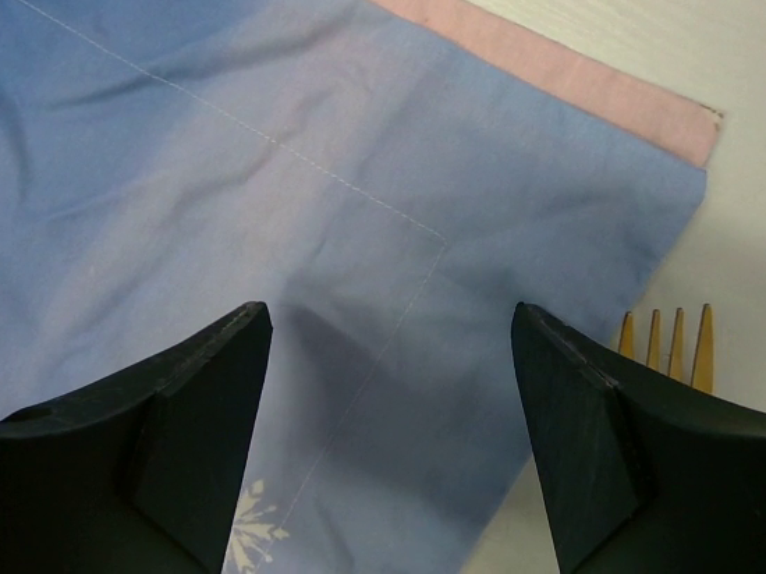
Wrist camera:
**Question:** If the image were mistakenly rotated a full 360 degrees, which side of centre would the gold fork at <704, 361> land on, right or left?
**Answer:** Right.

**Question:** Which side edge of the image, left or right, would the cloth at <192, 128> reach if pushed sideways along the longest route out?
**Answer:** Right.

